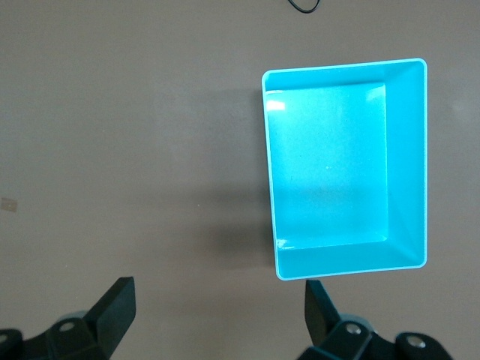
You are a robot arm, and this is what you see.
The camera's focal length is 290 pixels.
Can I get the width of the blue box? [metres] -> Just about 0.254 metres.
